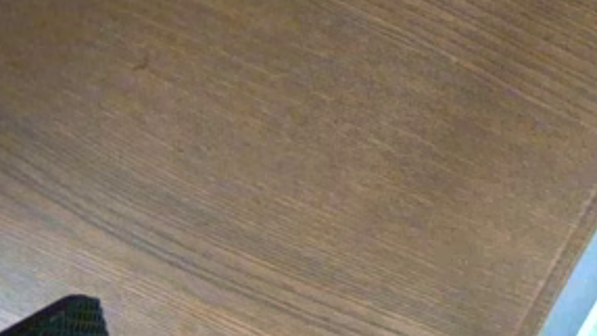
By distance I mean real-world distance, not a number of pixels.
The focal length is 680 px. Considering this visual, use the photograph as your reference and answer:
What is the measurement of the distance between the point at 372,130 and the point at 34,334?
0.998 ft

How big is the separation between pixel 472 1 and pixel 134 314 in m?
0.258

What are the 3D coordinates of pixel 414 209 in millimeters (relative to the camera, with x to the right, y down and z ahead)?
(66, 23, 381)

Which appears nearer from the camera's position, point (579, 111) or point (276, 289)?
point (579, 111)

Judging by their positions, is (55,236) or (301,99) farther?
(55,236)

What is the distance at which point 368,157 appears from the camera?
0.384 m

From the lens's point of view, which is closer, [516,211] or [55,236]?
[516,211]

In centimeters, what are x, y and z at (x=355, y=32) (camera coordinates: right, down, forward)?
(3.3, -7.7, 38.0)

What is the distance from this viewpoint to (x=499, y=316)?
376 millimetres

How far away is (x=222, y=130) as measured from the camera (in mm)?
397

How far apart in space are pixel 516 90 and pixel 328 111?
0.107 meters

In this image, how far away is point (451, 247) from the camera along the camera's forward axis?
1.242 ft

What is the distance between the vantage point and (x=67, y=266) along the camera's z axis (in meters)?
0.417

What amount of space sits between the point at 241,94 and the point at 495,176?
0.151 metres

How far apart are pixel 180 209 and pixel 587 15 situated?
255 mm

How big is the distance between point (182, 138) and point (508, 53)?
19.0 cm

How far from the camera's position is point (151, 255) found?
409 mm

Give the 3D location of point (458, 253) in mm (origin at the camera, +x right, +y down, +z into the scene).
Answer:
(90, 48, 378)

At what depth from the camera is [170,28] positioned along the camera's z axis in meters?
0.399

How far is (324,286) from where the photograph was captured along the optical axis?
0.393 metres

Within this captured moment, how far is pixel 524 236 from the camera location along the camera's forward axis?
371mm
